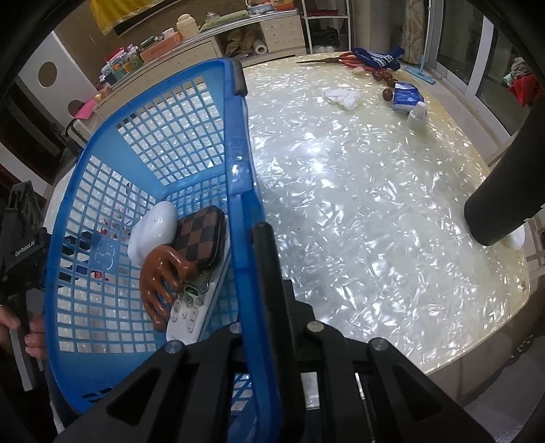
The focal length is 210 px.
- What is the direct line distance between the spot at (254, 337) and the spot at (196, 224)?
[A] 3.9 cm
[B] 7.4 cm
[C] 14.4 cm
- C
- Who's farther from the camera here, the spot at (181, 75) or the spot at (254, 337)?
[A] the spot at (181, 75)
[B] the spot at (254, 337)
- A
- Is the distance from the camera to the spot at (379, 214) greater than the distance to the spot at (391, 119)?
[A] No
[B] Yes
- A
